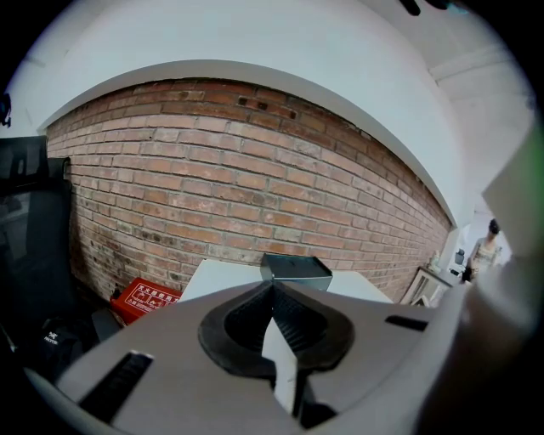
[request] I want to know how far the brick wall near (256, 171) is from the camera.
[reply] That's 441 mm.
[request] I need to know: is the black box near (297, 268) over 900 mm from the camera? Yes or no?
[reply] No.
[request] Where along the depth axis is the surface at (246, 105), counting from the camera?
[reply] About 380 mm.
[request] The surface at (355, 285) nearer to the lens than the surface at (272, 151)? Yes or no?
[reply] No.
